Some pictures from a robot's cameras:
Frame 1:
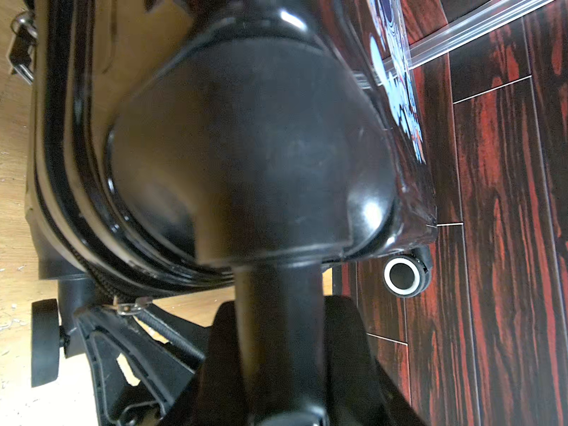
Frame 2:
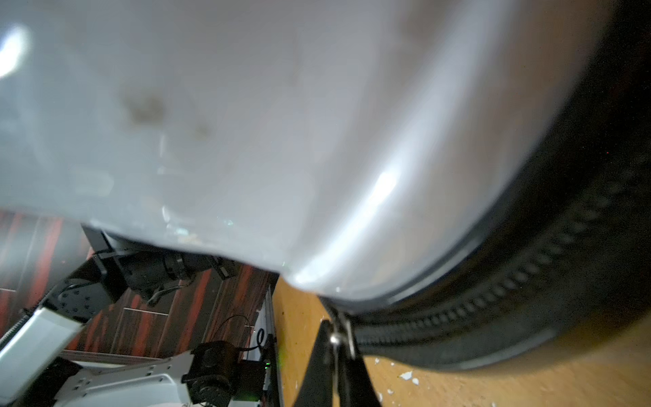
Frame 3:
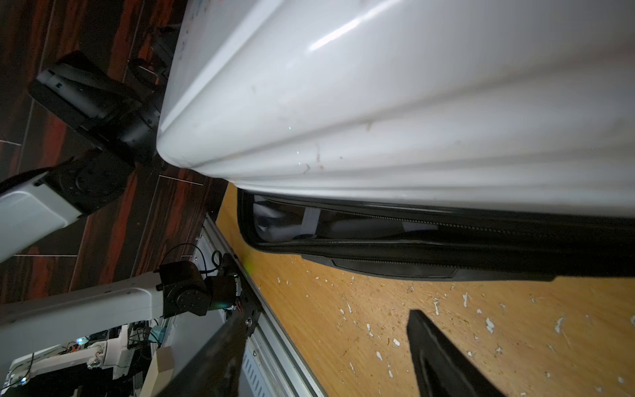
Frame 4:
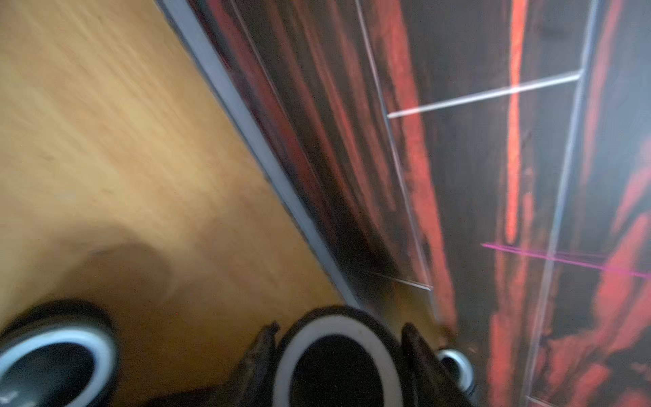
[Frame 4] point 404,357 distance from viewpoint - 8 centimeters.
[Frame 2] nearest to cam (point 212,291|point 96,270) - Point 96,270.
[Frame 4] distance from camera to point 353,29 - 16 centimeters.
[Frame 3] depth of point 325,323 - 33 centimeters.
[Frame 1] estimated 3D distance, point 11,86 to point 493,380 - 74 centimeters.
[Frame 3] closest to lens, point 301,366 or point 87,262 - Point 301,366.
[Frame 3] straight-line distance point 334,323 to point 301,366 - 9 centimeters.
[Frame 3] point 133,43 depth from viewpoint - 50 centimeters.
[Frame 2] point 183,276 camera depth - 32 centimeters.
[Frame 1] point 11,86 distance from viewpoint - 22 centimeters.
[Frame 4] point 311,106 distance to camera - 22 centimeters.
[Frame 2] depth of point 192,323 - 74 centimeters.
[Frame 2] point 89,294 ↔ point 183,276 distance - 11 centimeters.
